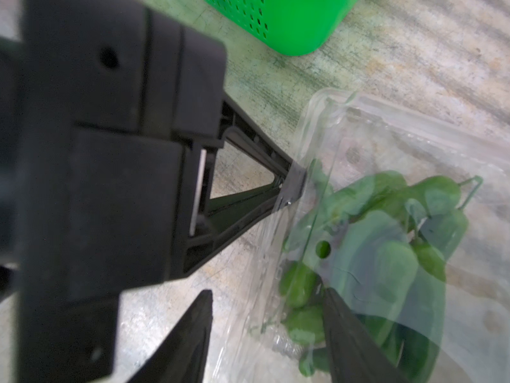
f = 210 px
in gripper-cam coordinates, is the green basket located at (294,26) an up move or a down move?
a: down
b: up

b: up

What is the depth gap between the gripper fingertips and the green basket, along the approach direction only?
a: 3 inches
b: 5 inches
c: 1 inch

b: 5 inches

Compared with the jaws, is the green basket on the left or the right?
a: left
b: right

b: right

